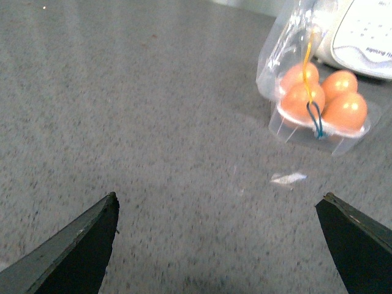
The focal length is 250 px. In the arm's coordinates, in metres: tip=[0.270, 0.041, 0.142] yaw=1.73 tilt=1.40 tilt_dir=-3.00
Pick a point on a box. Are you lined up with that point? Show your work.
Box: at (294, 130)
Where the gripper would land if lowered straight down: (193, 287)
Error right in the image: about 0.103 m
Error up in the image: about 0.150 m
Image right, in the arm's axes = (cos(yaw), sin(yaw)) = (cos(1.73), sin(1.73)) = (-0.159, 0.987)
Image up, in the arm's axes = (-sin(yaw), cos(yaw)) = (-0.987, -0.159)
Move = error right * image right + error up * image up = 0.103 * (-0.159, 0.987) + 0.150 * (-0.987, -0.159) = (-0.164, 0.078) m
New position = tip + move = (0.270, 0.041) + (-0.164, 0.078) = (0.106, 0.119) m
Distance to move = sqrt((-0.164)^2 + 0.078^2) = 0.182 m
Lined up (within 0.02 m)? 0.182 >= 0.02, so no
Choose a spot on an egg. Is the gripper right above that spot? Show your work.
Egg: at (346, 110)
Where the gripper would land if lowered straight down: (193, 287)
Error right in the image: about 0.147 m
Error up in the image: about 0.150 m
Image right, in the arm's axes = (cos(yaw), sin(yaw)) = (cos(1.73), sin(1.73)) = (-0.159, 0.987)
Image up, in the arm's axes = (-sin(yaw), cos(yaw)) = (-0.987, -0.159)
Move = error right * image right + error up * image up = 0.147 * (-0.159, 0.987) + 0.150 * (-0.987, -0.159) = (-0.171, 0.121) m
New position = tip + move = (0.270, 0.041) + (-0.171, 0.121) = (0.099, 0.162) m
Distance to move = sqrt((-0.171)^2 + 0.121^2) = 0.209 m
Lined up (within 0.02 m)? 0.209 >= 0.02, so no
